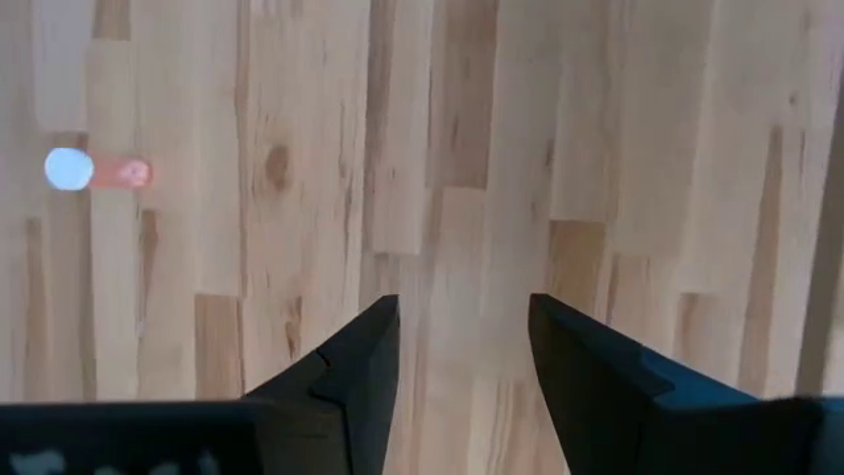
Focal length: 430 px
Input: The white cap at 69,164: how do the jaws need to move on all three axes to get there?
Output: 23.8 cm left, 0.6 cm up, 16.9 cm forward.
